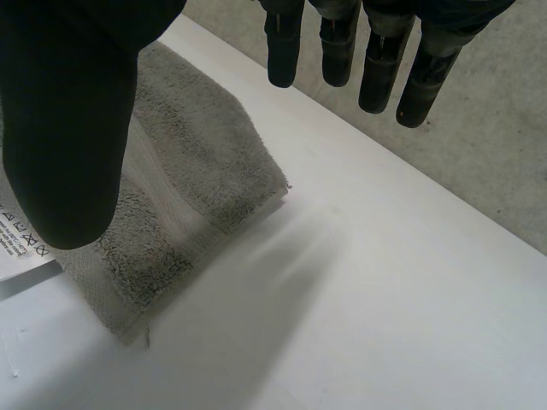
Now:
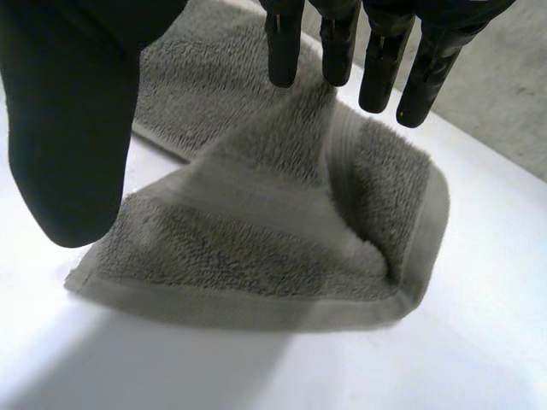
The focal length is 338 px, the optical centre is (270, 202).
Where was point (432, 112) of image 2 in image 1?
[448, 191]
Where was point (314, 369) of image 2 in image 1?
out of view
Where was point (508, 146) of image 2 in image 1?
[537, 235]
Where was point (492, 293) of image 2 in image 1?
out of view
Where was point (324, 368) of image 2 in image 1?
out of view
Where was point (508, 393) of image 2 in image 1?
out of view
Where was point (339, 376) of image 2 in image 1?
out of view
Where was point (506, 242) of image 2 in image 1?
out of view
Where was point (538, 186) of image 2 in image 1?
out of view
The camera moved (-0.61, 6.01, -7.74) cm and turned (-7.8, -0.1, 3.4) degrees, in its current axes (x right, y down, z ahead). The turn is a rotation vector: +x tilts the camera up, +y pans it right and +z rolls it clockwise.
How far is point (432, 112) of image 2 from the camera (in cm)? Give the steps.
In image 1: (448, 191)
Lens distortion: small
With the camera's turn undone = (448, 191) rotated by (7.8, 0.1, -3.4) degrees = (449, 134)
Disparity in y = 134 - 112 = 22 px
Pixels from centre = 134 - 202 = -68 px
Depth = (focal length × move down - pixels from centre × move ahead) / disparity = (338 × 6.01 - (-68) × (-7.74)) / 22 = (2031.38 - 526.32) / 22 = 1505.06 / 22 = 68.4 cm
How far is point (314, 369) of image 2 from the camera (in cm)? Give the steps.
In image 1: out of view, so can't triangulate
Estimated depth ≈ 17.6 cm
